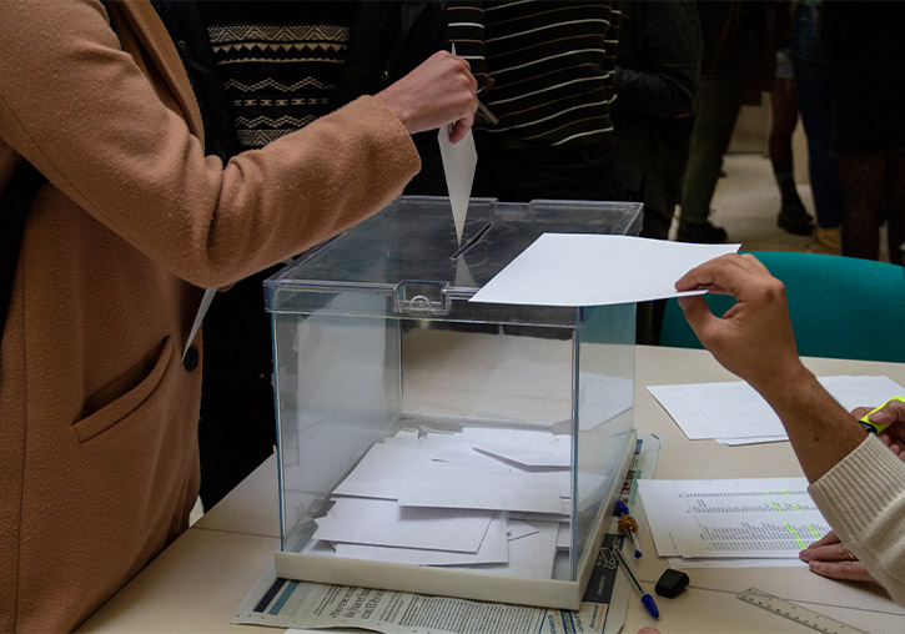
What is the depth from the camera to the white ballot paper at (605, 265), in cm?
101.7
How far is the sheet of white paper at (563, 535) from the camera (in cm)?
103.1
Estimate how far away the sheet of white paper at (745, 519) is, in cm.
115.5
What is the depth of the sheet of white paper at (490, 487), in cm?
109.6
